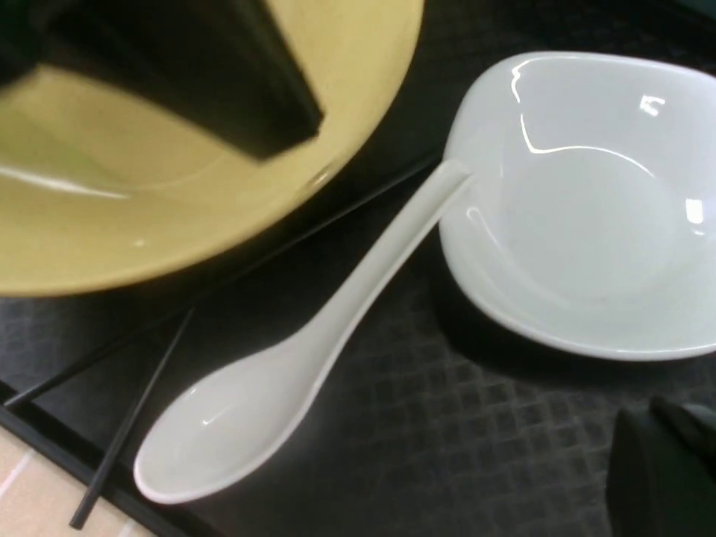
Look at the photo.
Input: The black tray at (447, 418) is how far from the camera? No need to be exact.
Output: I'd estimate 252 millimeters.
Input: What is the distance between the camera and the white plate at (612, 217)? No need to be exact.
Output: 275 millimeters.
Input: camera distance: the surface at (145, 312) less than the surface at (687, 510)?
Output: Nope.
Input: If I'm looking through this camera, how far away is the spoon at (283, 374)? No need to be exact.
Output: Estimated at 249 millimeters.
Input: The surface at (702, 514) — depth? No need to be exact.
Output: 80 millimeters, roughly.
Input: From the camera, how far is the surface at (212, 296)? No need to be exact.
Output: Its depth is about 278 millimeters.
